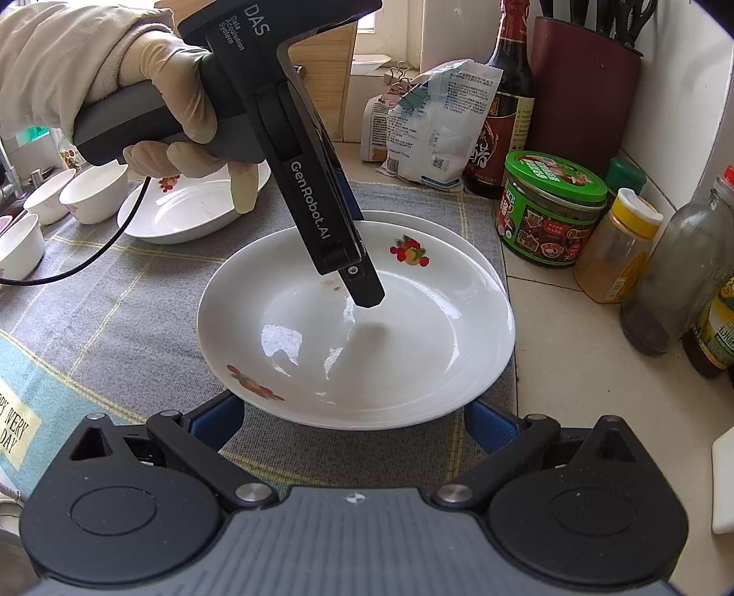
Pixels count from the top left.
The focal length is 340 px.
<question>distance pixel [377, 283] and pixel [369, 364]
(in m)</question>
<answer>About 0.037 metres.</answer>
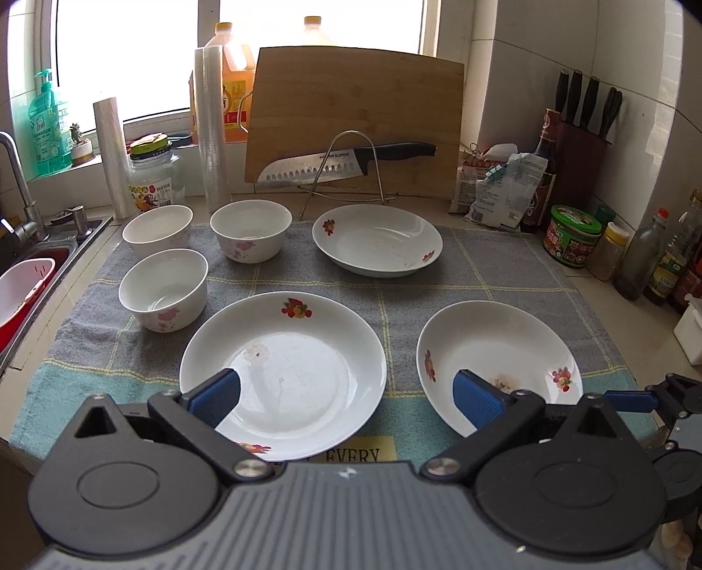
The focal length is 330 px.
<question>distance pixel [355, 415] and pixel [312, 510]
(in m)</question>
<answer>About 0.212 metres.</answer>
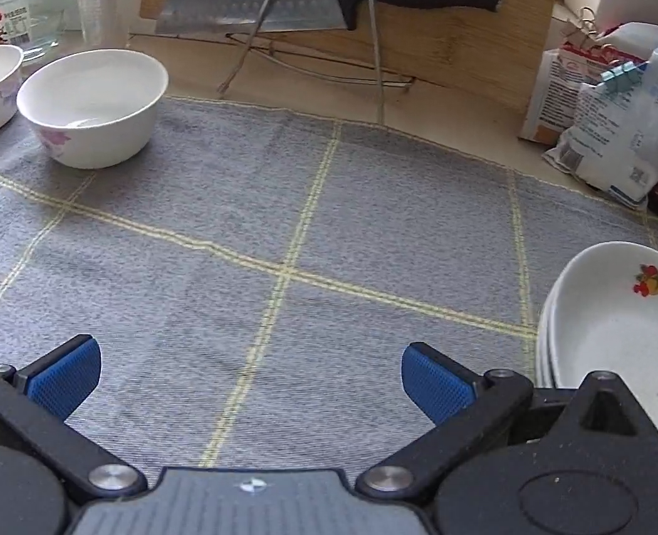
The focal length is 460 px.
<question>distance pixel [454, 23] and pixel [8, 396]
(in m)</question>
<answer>About 0.360 metres.</answer>
